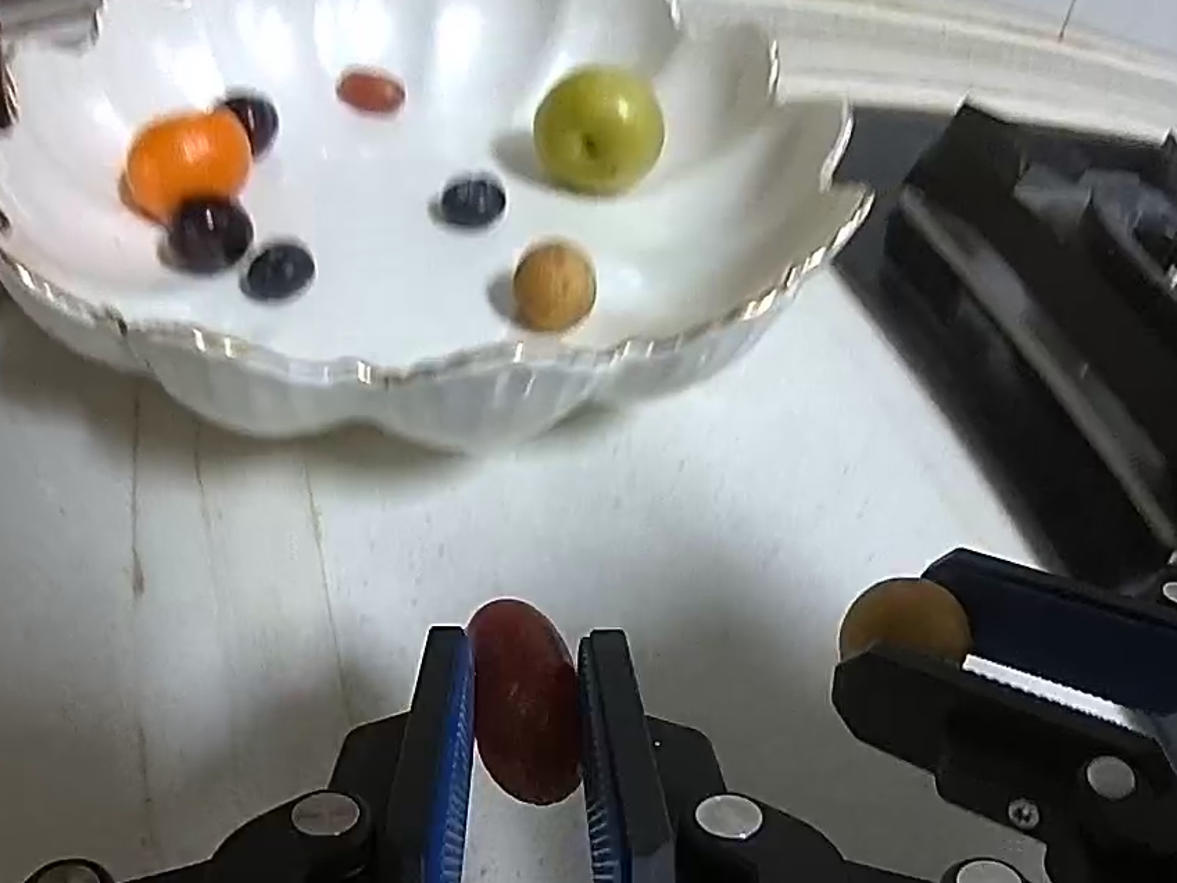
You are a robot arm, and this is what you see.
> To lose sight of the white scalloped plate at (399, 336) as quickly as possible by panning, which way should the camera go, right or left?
Right
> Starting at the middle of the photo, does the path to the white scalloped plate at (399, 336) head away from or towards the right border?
Away from
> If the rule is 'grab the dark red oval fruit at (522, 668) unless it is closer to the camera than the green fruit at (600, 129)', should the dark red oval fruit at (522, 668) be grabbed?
No
